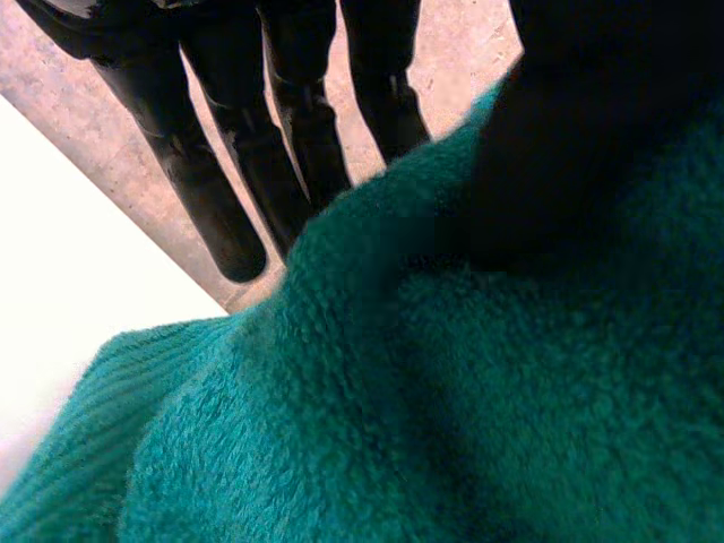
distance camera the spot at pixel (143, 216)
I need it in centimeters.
43.7 cm
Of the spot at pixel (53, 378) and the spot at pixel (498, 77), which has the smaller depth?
the spot at pixel (53, 378)
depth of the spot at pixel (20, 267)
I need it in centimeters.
32.9 cm
